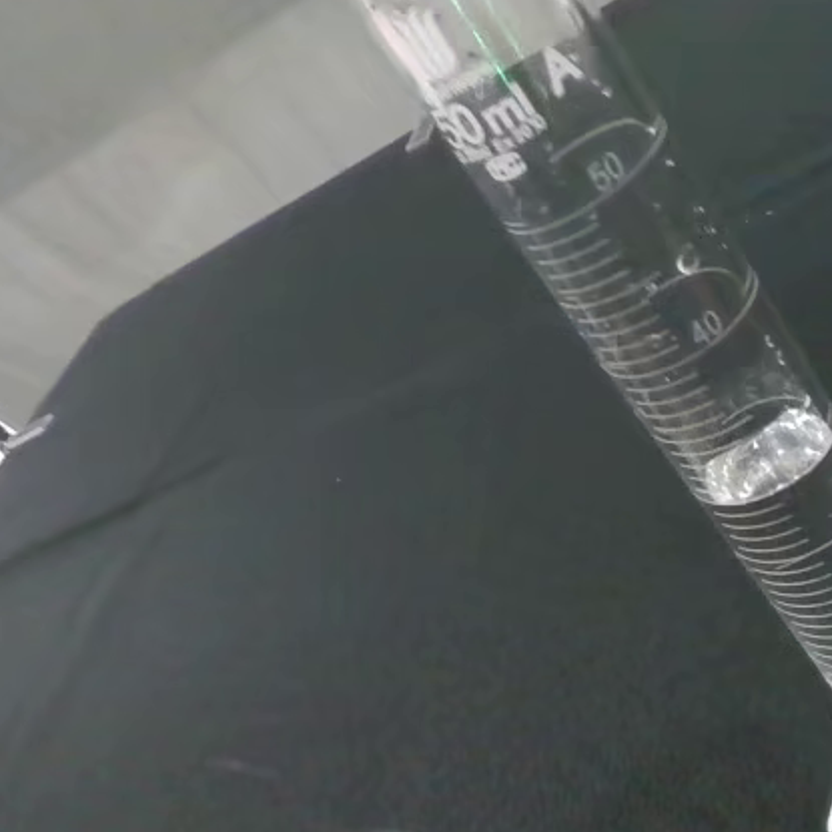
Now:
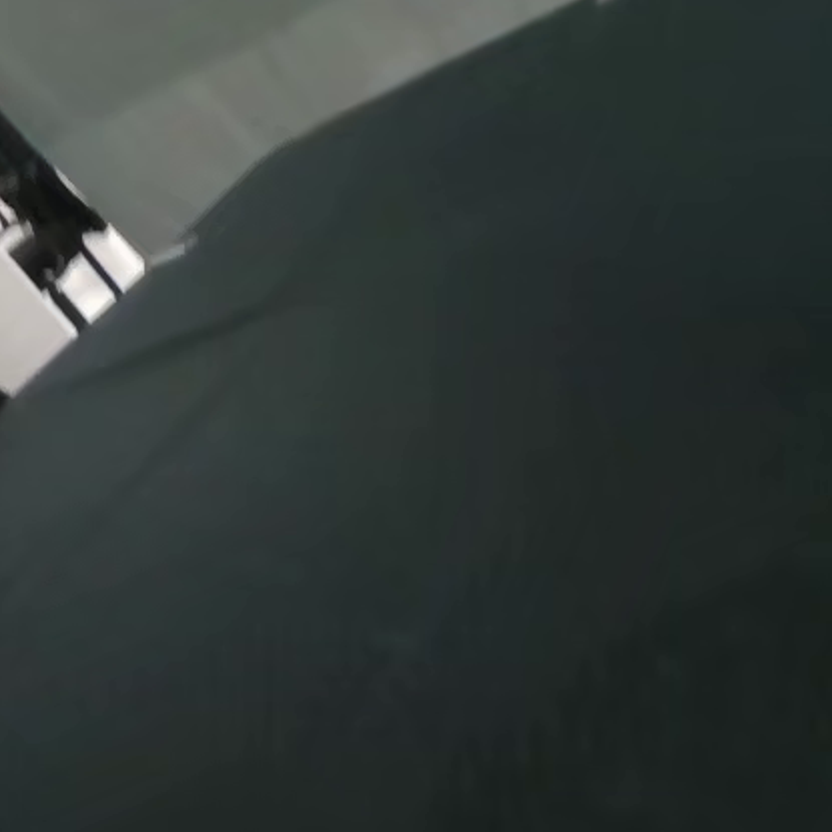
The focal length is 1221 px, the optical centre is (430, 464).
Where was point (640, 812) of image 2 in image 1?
out of view
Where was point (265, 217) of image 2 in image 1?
[121, 389]
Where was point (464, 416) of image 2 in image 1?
[388, 590]
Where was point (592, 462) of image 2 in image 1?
[524, 626]
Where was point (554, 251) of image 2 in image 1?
[431, 414]
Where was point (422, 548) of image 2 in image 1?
[384, 730]
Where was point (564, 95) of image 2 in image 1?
[397, 250]
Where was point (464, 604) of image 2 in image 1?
[440, 782]
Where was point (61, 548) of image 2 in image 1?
[0, 771]
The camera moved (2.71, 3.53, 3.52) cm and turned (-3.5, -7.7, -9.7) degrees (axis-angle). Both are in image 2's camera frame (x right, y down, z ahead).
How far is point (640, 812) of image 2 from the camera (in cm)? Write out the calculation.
Match in image 1: out of view, so can't triangulate
Depth by eye: about 22.3 cm
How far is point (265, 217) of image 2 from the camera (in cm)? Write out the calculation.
Match in image 1: (121, 389)
Lens distortion: small
With the camera's turn undone = (121, 389) rotated by (3.5, 7.7, 9.7) degrees = (312, 280)
Shift in y = 280 - 217 = 63 px
Pixels from centre = 280 - 464 = -184 px
Depth = (focal length * move down - pixels from centre * move ahead) / shift = (1221 * 3.53 - (-184) * 3.52) / 63 = (4310.13 - (-647.68)) / 63 = 4957.81 / 63 = 78.7 cm
